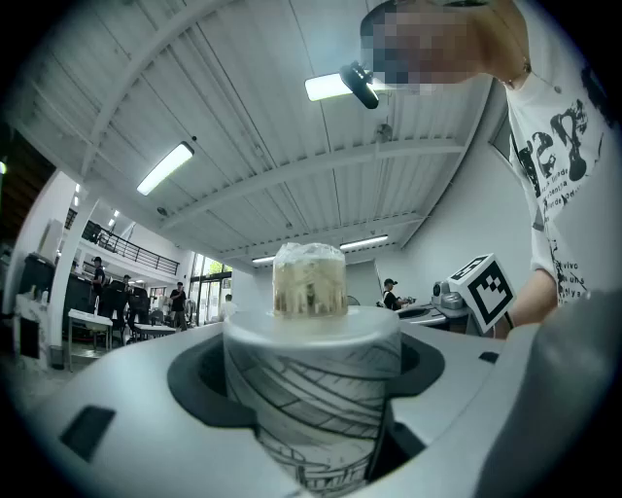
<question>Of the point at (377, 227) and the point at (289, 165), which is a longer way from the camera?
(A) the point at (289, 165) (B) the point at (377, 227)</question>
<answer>(B)</answer>
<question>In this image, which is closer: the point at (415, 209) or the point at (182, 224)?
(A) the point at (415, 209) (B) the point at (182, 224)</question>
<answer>(B)</answer>
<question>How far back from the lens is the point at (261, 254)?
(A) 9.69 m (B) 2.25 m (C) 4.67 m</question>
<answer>(C)</answer>
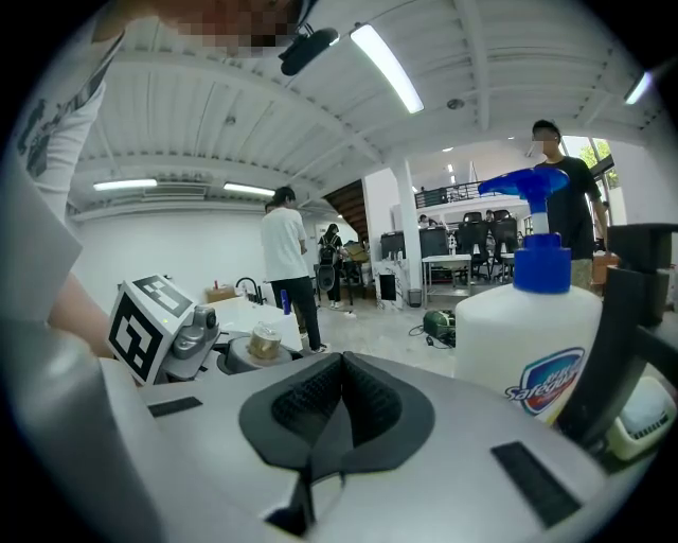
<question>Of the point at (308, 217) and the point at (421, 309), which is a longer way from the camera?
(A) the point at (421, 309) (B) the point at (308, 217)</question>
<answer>(B)</answer>
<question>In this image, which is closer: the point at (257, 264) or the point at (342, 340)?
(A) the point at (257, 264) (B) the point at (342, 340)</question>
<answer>(B)</answer>
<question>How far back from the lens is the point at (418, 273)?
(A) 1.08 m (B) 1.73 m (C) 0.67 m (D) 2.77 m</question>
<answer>(D)</answer>
